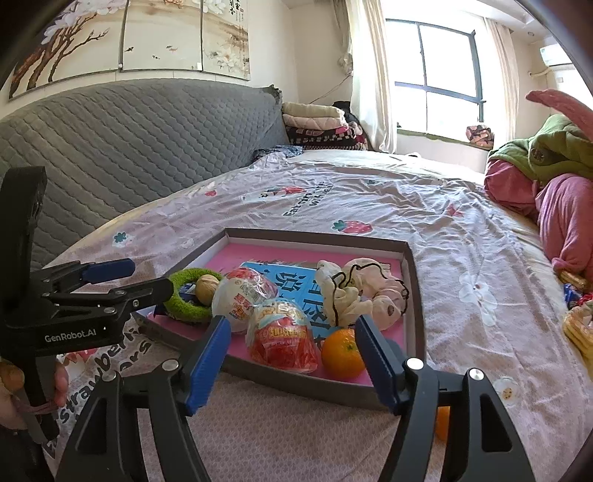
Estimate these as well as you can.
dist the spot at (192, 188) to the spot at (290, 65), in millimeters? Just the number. 2420
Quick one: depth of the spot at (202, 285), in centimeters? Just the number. 22.0
